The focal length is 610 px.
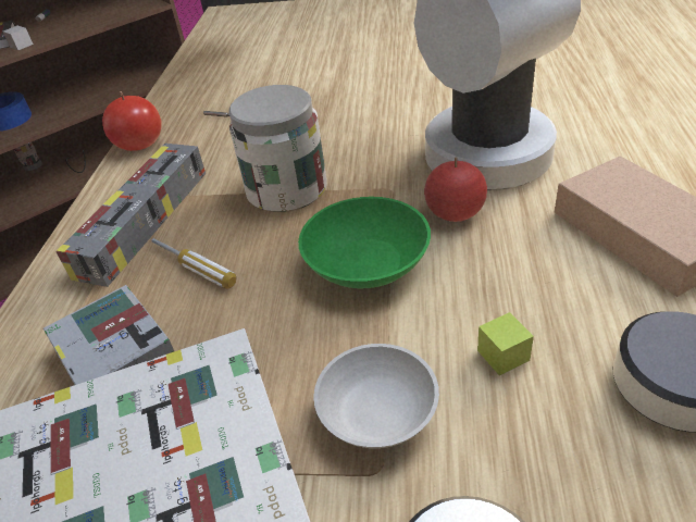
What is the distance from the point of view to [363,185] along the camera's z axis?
667 millimetres

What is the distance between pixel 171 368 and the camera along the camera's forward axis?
44.8 centimetres

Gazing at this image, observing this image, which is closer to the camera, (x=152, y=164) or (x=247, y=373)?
(x=247, y=373)

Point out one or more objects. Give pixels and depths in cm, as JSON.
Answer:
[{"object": "box", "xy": [635, 220], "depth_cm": 52.5}, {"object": "bowl", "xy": [376, 395], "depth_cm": 45.2}, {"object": "jar", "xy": [278, 147], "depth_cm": 58.4}]

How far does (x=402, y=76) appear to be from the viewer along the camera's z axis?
2.808ft

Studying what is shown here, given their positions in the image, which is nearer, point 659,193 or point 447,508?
point 447,508

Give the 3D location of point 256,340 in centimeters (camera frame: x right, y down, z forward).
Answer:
(-7.6, 6.6, 50.9)

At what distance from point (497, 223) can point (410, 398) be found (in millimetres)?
226

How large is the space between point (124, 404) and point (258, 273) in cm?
18.4

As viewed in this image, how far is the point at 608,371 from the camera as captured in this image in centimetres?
45.5

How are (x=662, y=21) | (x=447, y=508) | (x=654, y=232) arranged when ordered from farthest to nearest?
(x=662, y=21)
(x=654, y=232)
(x=447, y=508)

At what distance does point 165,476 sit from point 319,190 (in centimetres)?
34.2

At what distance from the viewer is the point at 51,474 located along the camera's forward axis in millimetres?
391

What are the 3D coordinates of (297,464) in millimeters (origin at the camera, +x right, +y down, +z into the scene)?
(-35, 140, 420)

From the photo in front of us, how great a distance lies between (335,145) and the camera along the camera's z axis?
2.414ft

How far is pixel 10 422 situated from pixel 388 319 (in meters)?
0.289

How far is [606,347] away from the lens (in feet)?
1.546

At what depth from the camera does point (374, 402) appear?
447 millimetres
